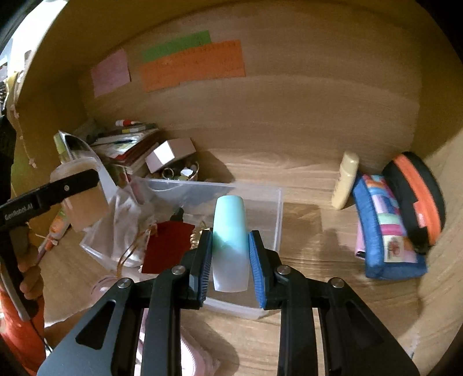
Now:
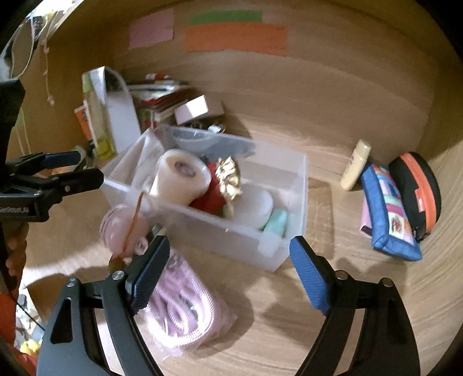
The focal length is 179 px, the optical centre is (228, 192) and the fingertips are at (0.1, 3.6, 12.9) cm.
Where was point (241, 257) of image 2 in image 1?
[226, 310]
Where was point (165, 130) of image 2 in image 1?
[140, 182]
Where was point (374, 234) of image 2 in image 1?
[368, 264]
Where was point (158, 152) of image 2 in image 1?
[129, 210]
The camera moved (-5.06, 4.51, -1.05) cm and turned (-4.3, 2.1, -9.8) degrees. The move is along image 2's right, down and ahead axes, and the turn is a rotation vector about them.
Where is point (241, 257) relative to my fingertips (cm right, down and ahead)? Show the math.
Same point in image 1: (226, 310)
Lens distortion: too large to triangulate
Depth ≈ 19.1 cm
Right of the camera ≈ 1.4 cm
Down from the camera ≈ 7.3 cm
From the fingertips = (right, down, depth) - fingertips = (1.4, 7.3, 19.1) - (0.1, 3.6, 12.9) = (1.3, 3.7, 6.2) cm
Is that point where the fingertips would close? no
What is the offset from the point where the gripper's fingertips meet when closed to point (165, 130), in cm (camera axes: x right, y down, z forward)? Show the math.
Same point in image 1: (140, 182)
Lens distortion: too large to triangulate
Depth ≈ 29.8 cm
Right of the camera ≈ -11.6 cm
Down from the camera ≈ -11.2 cm
From the fingertips = (right, down, depth) - fingertips = (-11.6, -11.2, 29.8) - (0.1, 3.6, 12.9) = (-11.7, -14.8, 16.9) cm
Is that point where the fingertips would close? no
